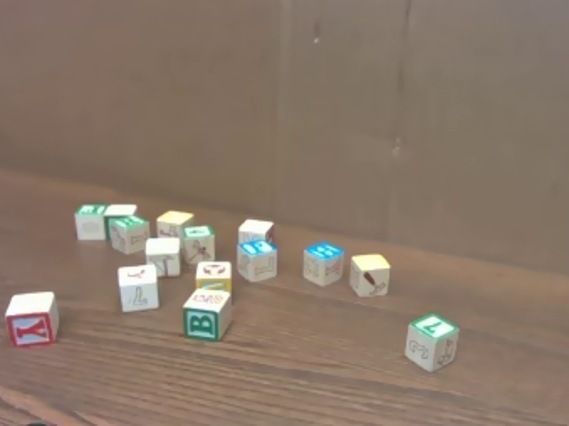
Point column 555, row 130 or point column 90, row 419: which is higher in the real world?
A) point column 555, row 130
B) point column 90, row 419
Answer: A)
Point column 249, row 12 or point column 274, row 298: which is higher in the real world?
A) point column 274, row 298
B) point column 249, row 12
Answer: B)
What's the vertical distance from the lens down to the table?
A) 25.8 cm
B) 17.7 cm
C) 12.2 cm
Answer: A)
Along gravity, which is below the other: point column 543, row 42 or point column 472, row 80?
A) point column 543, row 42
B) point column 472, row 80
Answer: B)
